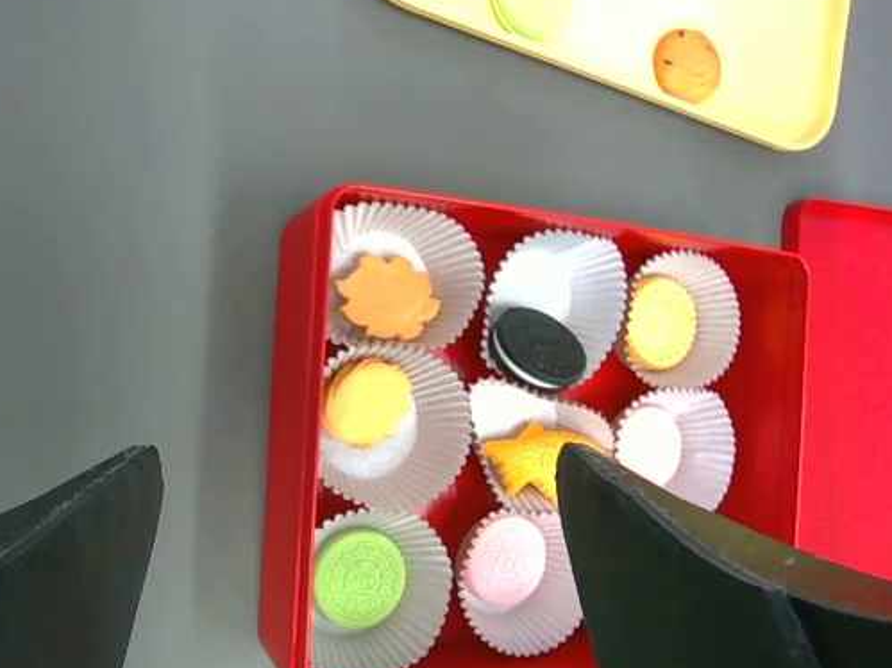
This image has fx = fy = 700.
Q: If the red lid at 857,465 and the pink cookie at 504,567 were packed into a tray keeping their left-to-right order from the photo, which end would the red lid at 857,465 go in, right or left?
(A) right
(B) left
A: A
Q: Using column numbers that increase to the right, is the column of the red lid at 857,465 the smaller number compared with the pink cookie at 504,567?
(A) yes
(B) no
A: B
